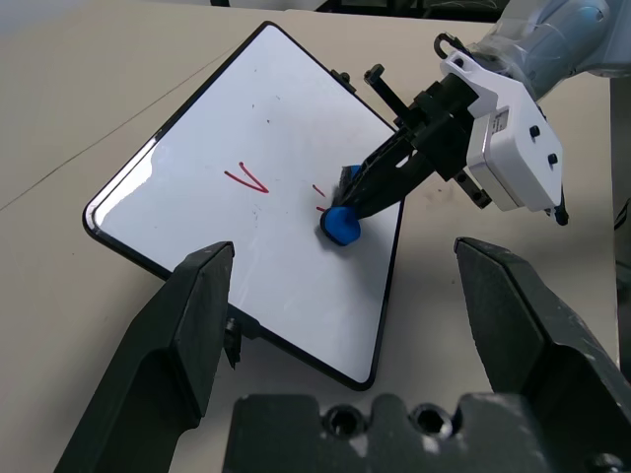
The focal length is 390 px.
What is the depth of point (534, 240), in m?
0.339
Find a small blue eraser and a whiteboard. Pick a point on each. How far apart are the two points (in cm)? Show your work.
Small blue eraser: pixel (338, 221), depth ≈ 29.5 cm
Whiteboard: pixel (272, 117), depth ≈ 32.1 cm
Difference across the image ≈ 10.2 cm
Depth difference = 32.1 - 29.5 = 2.6 cm
Distance = sqrt(difference across the image^2 + depth difference^2) = sqrt(10.2^2 + 2.6^2) = 10.5 cm
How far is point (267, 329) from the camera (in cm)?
23.2
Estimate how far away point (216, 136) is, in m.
0.275
